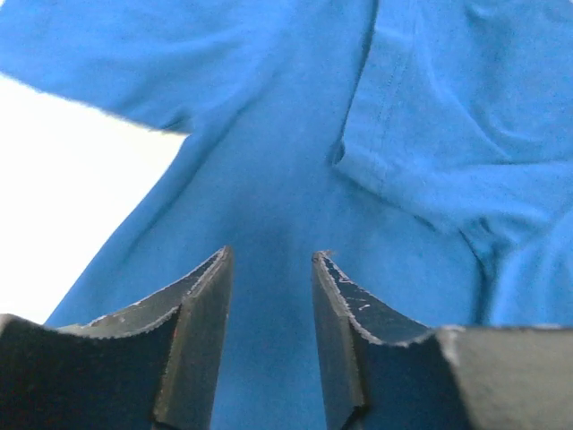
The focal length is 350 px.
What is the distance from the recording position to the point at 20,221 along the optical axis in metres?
0.175

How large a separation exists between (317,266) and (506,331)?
3.72 inches

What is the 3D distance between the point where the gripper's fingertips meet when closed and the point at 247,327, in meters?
0.052

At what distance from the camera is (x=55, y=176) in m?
0.182

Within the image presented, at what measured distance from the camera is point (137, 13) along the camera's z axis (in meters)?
0.209

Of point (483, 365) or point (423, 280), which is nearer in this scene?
point (483, 365)

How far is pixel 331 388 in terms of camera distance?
0.091m

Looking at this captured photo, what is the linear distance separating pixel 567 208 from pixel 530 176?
0.032 meters

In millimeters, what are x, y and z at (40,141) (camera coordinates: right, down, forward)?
(-130, -40, 185)

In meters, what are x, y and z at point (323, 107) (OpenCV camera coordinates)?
(0.024, -0.067, 0.216)

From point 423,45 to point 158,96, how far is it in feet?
0.586

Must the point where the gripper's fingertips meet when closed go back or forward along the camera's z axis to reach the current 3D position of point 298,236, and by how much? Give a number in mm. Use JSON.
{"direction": "forward", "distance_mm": 46}

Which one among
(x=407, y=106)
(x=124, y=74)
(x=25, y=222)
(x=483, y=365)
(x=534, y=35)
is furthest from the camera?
(x=534, y=35)

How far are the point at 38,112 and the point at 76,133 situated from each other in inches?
0.92

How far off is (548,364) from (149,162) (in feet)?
0.633

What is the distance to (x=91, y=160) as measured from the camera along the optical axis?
18.7cm

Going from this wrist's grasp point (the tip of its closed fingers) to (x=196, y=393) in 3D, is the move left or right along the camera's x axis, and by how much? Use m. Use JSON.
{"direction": "left", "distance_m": 0.019}

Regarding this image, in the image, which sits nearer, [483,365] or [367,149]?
[483,365]

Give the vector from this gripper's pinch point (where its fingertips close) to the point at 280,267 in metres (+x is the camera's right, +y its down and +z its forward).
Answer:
(0.003, 0.009, 0.041)

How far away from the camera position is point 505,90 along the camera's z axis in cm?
24.1

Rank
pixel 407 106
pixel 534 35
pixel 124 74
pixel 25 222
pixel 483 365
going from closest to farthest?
pixel 483 365 < pixel 25 222 < pixel 124 74 < pixel 407 106 < pixel 534 35

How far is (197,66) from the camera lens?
20.7cm

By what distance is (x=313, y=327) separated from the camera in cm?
18.6

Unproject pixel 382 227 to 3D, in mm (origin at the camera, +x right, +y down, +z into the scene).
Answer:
(57, 6, 205)

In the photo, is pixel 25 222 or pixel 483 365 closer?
pixel 483 365

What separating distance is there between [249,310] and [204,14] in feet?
0.591

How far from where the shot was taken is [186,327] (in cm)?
8.5
